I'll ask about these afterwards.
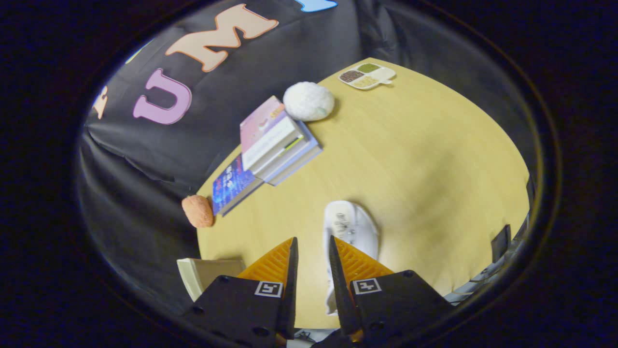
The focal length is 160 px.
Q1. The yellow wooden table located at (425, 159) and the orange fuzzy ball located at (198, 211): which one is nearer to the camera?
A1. the yellow wooden table

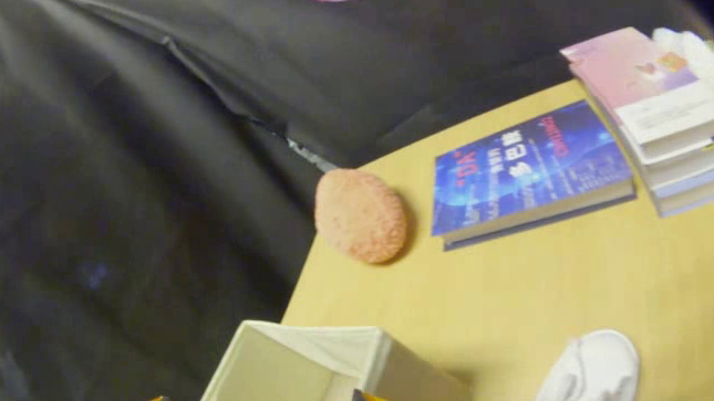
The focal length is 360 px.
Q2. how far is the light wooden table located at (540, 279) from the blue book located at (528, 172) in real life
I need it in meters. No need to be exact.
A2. approximately 0.15 m

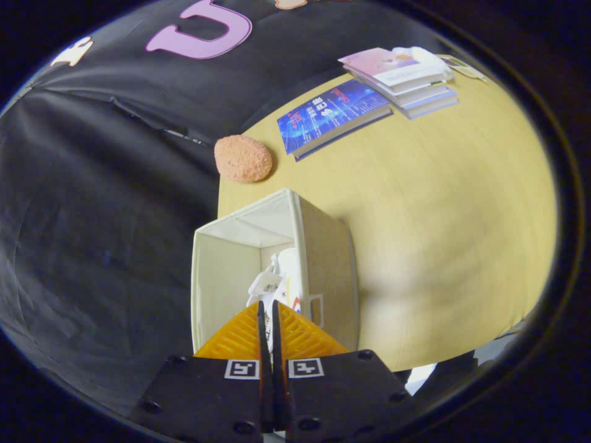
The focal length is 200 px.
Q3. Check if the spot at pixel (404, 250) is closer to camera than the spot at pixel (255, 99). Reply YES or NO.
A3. YES

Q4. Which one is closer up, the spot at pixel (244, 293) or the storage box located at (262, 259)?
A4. the spot at pixel (244, 293)

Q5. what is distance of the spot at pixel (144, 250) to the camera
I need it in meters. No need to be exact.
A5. approximately 0.50 m

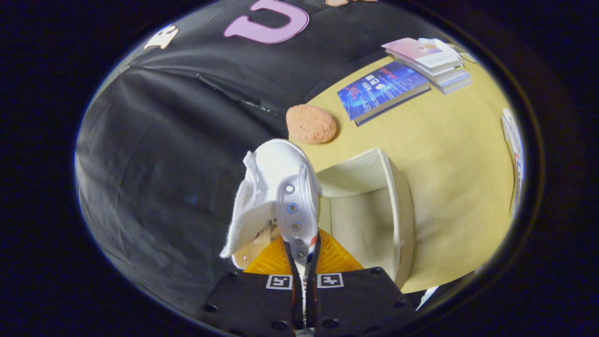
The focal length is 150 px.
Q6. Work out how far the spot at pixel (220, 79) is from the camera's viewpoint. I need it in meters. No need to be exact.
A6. approximately 0.54 m

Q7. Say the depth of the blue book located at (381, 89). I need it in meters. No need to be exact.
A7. approximately 0.32 m

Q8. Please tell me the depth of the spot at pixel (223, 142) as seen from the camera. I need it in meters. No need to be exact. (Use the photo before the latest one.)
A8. approximately 0.48 m

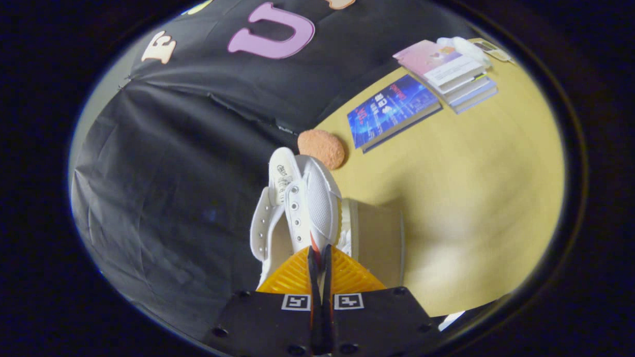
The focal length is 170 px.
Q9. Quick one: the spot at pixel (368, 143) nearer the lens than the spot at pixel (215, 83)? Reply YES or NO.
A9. YES

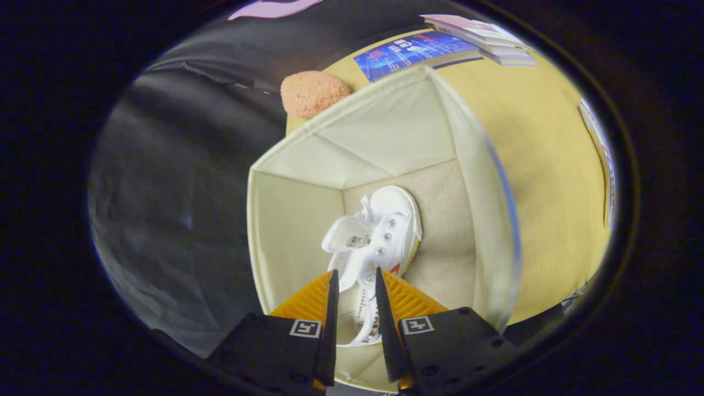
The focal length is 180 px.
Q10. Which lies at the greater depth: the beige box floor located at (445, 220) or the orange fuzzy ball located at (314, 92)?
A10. the orange fuzzy ball

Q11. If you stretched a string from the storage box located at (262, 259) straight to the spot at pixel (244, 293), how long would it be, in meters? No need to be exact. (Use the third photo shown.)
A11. approximately 0.10 m

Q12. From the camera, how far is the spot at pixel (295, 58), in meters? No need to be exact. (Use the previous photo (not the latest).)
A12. approximately 0.53 m

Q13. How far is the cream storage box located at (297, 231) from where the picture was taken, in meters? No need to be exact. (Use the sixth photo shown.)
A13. approximately 0.23 m

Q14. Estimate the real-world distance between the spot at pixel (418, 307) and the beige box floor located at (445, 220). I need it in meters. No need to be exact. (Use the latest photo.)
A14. approximately 0.17 m

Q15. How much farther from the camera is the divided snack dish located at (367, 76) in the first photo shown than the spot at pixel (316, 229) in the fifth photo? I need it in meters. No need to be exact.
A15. 0.23 m

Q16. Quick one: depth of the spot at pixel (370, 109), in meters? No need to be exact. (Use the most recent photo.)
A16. approximately 0.12 m

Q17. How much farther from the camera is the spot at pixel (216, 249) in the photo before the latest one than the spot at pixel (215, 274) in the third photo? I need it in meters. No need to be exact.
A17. 0.20 m

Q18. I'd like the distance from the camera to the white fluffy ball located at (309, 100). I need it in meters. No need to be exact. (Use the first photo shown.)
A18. approximately 0.32 m

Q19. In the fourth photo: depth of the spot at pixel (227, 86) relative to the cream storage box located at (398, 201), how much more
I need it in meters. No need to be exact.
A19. approximately 0.45 m

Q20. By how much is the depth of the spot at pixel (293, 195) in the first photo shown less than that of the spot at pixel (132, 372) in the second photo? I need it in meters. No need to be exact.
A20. 0.15 m

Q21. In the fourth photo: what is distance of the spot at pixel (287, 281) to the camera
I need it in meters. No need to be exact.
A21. approximately 0.06 m

